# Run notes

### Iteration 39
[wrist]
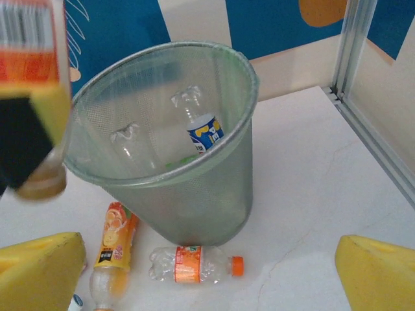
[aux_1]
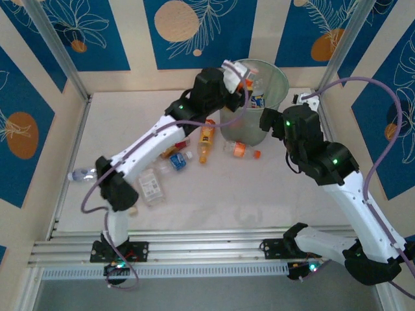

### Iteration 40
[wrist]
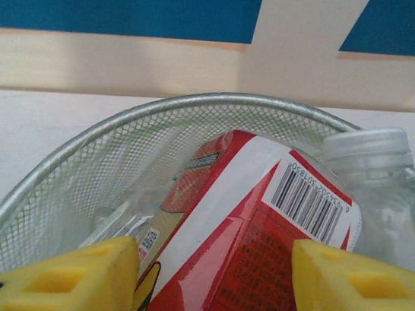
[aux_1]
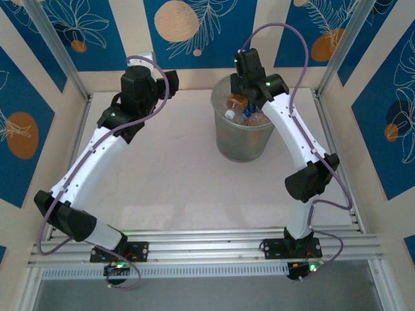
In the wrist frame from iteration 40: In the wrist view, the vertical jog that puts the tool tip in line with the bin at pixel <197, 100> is 1.4 centimetres up.
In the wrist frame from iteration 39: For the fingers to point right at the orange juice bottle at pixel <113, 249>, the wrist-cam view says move down.
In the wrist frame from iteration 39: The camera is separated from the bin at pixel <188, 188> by 28.7 centimetres.
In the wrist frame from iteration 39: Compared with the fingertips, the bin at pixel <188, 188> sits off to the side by 2.2 centimetres left.
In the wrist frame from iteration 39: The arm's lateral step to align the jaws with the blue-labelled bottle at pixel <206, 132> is 0.4 centimetres left.
